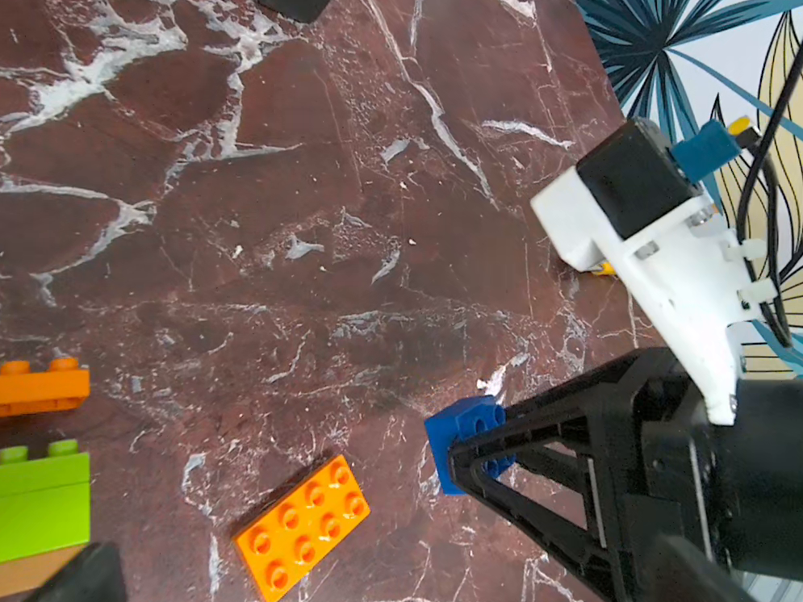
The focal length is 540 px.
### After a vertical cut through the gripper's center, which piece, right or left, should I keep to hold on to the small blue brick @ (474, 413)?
Right.

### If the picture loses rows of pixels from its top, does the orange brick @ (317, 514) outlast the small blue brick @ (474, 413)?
Yes.

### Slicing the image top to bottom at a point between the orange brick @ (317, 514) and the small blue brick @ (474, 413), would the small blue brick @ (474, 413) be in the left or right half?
Right.

